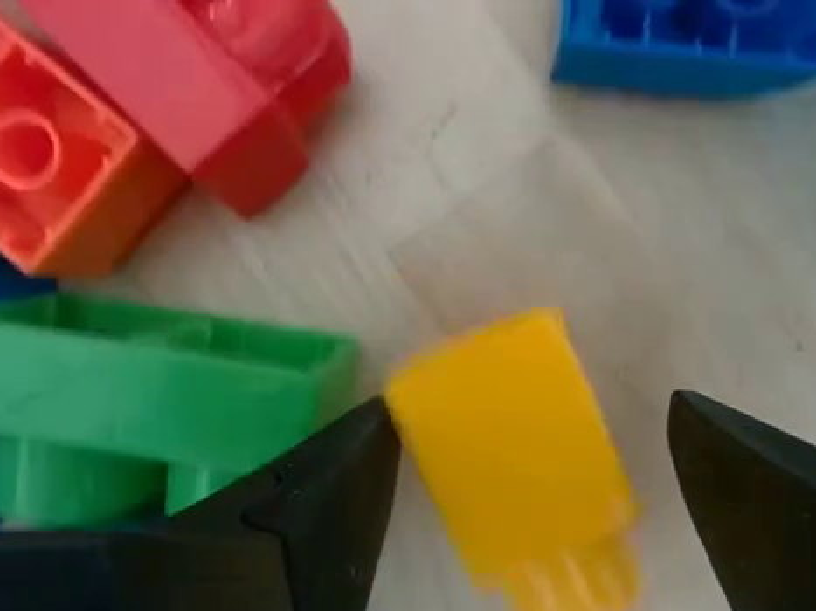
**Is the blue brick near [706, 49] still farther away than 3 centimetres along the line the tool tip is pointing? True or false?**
False

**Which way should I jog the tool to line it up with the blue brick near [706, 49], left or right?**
Right for the blue brick near [706, 49].

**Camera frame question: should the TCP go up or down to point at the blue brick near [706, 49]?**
Shift up.

